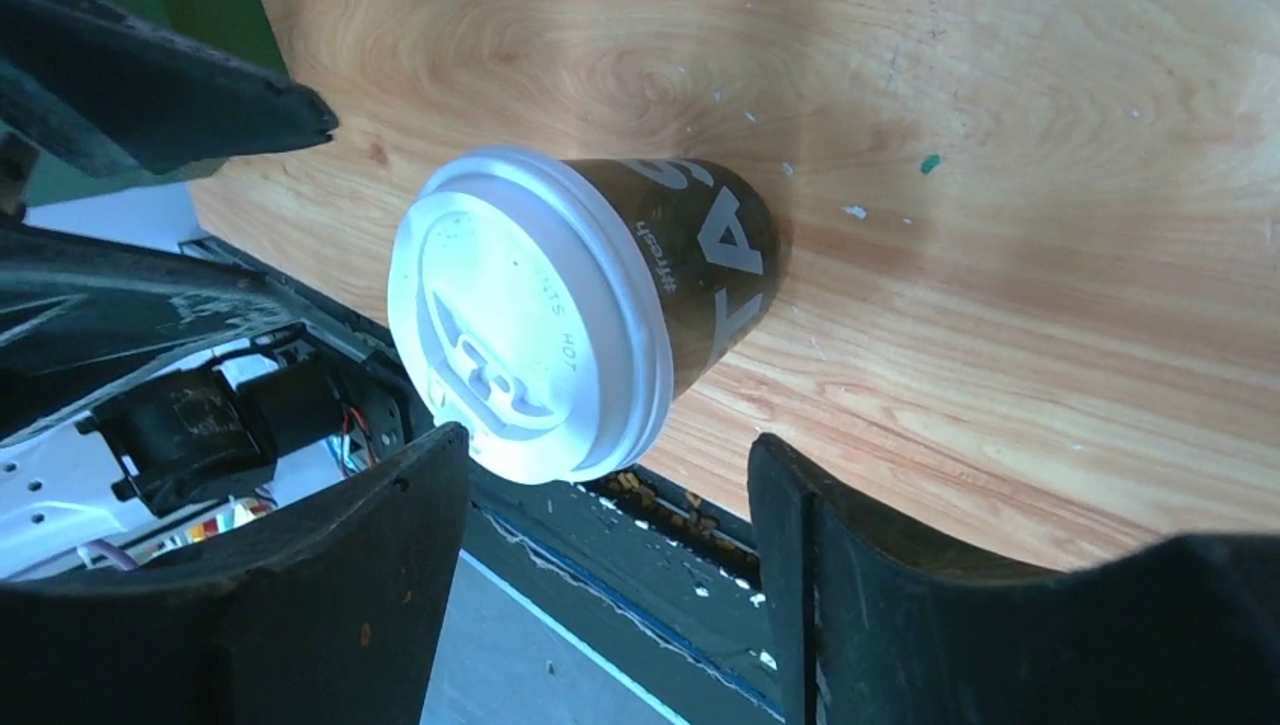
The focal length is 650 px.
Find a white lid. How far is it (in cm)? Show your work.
Position in the image: (521, 295)
Opposite edges: (462, 157), (590, 477)
Span in pixels = √((590 − 462)² + (477 − 157)²) = 345 px
True span ≈ 8.4 cm
Distance from the camera = focal length × true span / span in pixels = 650 × 8.4 / 345 = 15.8 cm
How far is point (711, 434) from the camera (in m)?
0.271
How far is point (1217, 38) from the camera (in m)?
0.135
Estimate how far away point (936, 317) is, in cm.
19.4
